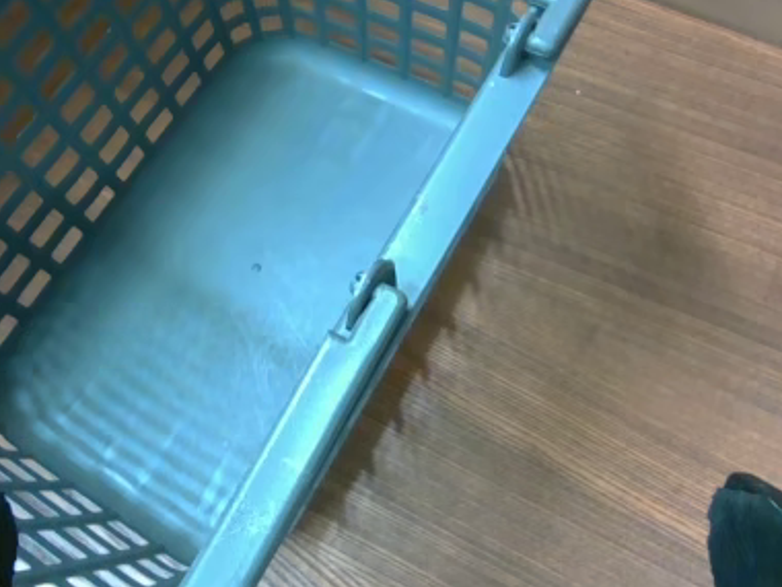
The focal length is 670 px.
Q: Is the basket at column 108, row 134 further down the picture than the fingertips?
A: No.
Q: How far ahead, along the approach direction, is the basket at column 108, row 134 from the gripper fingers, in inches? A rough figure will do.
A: 14 in in the pointing direction.
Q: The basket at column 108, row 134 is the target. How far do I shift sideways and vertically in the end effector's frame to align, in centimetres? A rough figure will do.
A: Go 17 cm left and 4 cm down.
